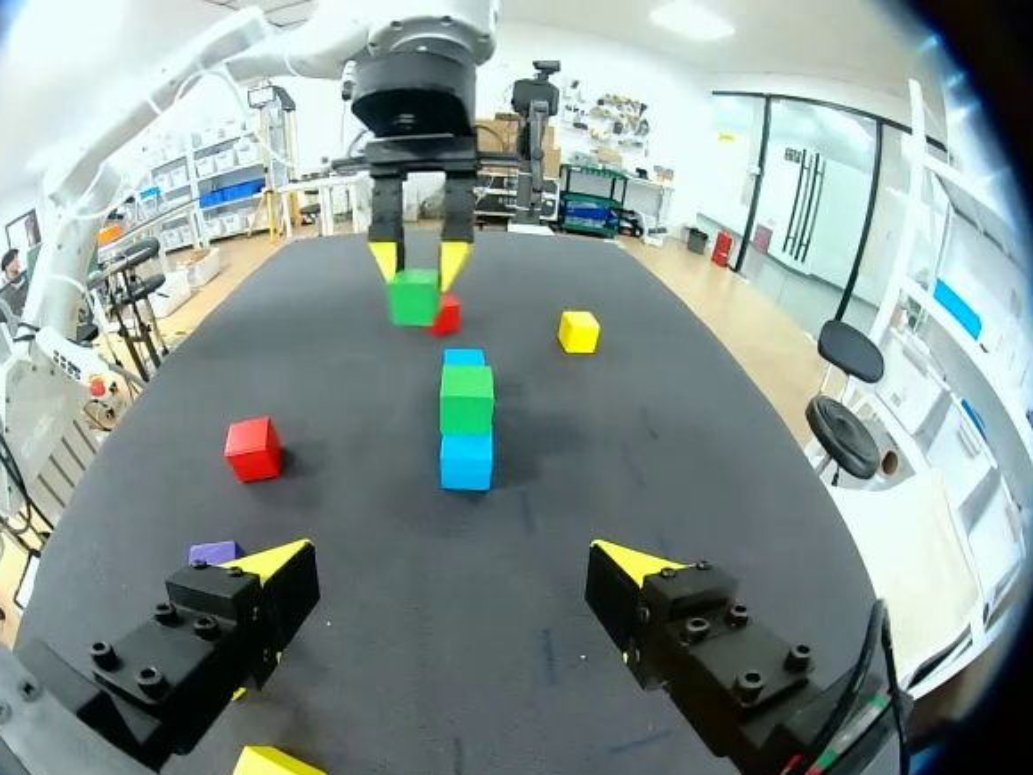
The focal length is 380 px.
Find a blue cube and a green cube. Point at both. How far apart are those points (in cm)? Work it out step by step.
Blue cube: at (467, 455), depth ≈ 21.6 cm
Green cube: at (467, 383), depth ≈ 21.5 cm
Offset in the image plane ≈ 4.1 cm
Depth offset = 21.6 - 21.5 = 0.1 cm
Total distance = sqrt(offset in the image plane^2 + depth offset^2) = sqrt(4.1^2 + 0.1^2) = 4.1 cm
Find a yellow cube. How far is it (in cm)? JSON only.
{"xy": [579, 334], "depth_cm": 34.3}
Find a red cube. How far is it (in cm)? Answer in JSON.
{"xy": [253, 444], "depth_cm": 21.2}
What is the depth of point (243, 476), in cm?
21.9
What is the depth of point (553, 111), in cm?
176.5
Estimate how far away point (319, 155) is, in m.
3.248
